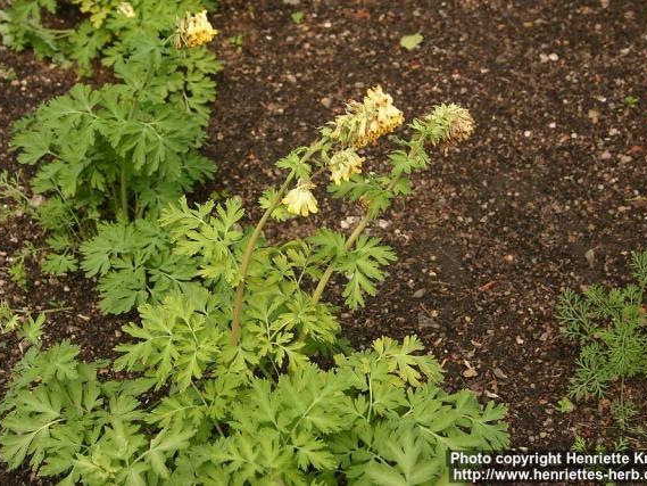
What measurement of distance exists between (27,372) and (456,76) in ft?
10.1

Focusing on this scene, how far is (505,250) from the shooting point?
13.8 feet

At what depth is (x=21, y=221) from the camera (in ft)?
14.0

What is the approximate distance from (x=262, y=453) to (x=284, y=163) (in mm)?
985

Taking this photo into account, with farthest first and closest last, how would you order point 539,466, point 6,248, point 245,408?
point 6,248, point 539,466, point 245,408

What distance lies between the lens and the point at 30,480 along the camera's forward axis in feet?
11.2

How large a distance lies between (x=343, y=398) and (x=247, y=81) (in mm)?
2629

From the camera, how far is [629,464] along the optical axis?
11.3 ft

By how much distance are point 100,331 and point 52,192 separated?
967 mm

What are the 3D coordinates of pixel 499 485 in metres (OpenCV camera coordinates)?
(0.76, 1.05, 3.45)

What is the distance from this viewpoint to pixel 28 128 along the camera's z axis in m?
4.51

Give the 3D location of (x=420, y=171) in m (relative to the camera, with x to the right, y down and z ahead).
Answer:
(0.55, -0.41, 4.55)

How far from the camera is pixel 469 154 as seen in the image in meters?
4.58

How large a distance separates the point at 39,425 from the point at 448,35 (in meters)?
3.42

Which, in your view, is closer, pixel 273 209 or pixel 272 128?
pixel 273 209

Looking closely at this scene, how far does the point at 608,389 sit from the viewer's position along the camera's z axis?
12.1 feet

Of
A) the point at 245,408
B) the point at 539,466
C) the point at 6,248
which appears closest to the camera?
the point at 245,408

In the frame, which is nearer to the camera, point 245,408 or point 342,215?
point 245,408

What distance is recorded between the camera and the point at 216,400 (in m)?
2.93

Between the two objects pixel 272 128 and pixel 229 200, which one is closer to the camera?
pixel 229 200

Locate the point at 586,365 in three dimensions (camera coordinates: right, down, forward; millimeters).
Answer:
(1222, 571, 3715)

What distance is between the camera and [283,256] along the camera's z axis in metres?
3.23

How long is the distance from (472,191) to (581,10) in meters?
1.61
